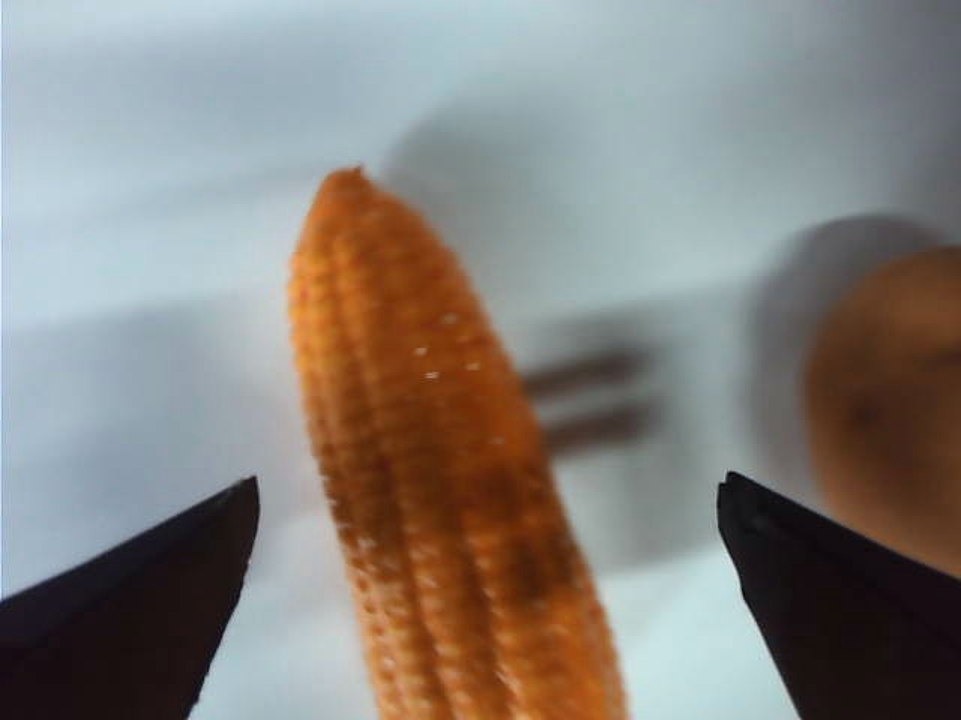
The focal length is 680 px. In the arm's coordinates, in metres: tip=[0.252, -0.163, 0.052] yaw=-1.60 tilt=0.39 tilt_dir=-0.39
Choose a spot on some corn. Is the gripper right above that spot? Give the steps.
Corn: pixel (452, 497)
Going straight down, the gripper lands at: (491, 498)
Offset right in the picture ≈ -0.009 m
Offset up in the picture ≈ 0.006 m
Picture right, in the arm's axes = (cos(yaw), sin(yaw)) = (cos(-1.60), sin(-1.60)) = (-0.029, -1.000)
Picture up, in the arm's axes = (-sin(yaw), cos(yaw)) = (1.000, -0.029)
Move = offset right · picture right + offset up · picture up = -0.009 · (-0.029, -1.000) + 0.006 · (1.000, -0.029) = (0.006, 0.009) m
Target = tip + move = (0.252, -0.163) + (0.006, 0.009) = (0.258, -0.154) m
Length of the move = √(0.006² + 0.009²) = 0.011 m
Lined up (within 0.02 m)? 0.011 < 0.02, so yes
